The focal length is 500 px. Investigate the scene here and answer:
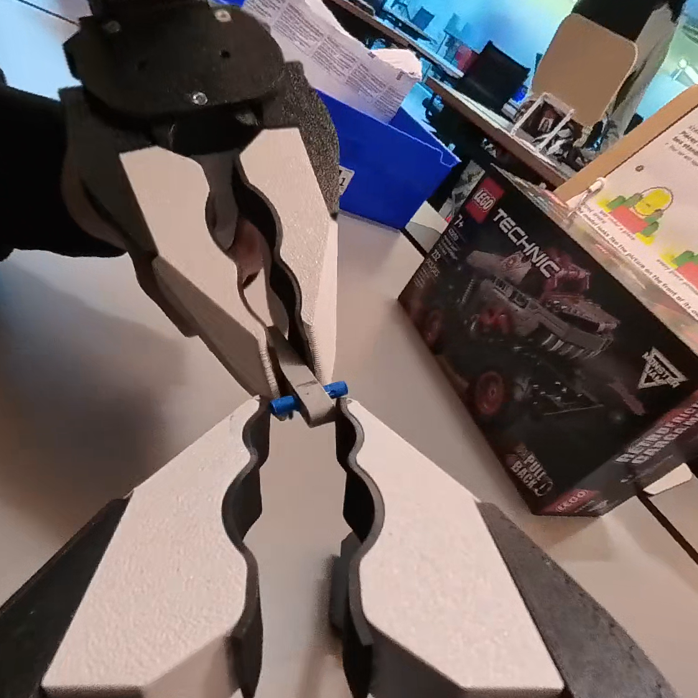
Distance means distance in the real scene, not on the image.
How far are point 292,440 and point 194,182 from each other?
6.26 inches

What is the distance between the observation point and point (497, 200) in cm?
46.1

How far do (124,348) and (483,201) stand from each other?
0.331m

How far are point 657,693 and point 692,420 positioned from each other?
31.5cm

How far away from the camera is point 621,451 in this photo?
32.9 centimetres

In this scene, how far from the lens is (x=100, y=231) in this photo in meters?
0.222

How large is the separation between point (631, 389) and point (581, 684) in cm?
30.7

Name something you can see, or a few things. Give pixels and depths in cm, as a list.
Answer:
- dark set box (565, 353): 37.2 cm

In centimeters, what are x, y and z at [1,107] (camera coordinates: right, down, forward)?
(-15.5, -10.3, 23.2)

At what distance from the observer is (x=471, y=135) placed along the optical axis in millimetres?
2429

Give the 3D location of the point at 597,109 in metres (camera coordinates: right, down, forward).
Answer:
(0.810, -0.757, 1.965)

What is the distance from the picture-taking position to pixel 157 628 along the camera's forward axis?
61mm

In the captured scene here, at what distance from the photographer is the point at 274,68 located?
0.667 feet

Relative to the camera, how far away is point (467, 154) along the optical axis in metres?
2.457

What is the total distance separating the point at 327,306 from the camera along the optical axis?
171 millimetres
